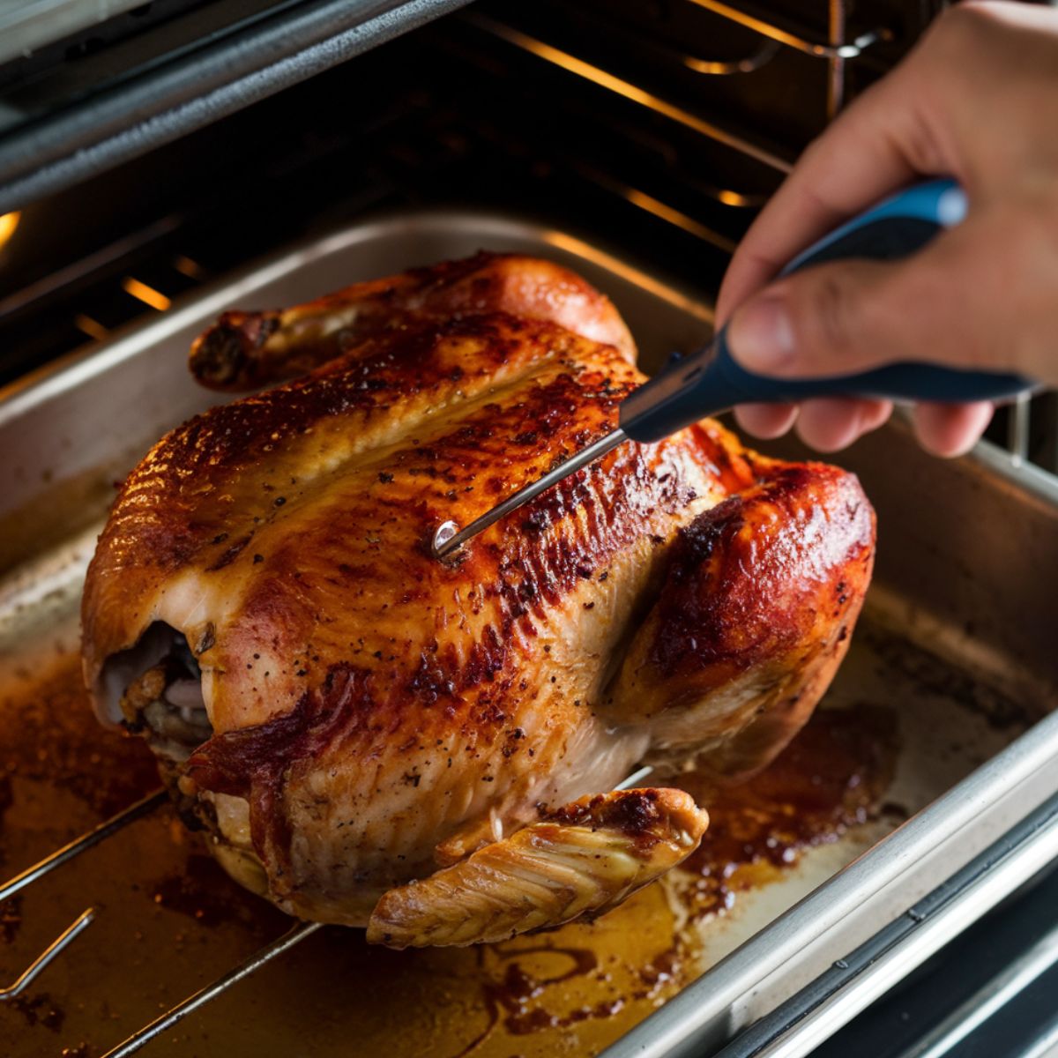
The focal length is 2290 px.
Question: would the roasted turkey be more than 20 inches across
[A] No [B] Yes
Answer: [A] No

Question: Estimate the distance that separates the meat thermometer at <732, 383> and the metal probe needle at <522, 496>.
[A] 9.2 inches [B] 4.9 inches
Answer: [B] 4.9 inches

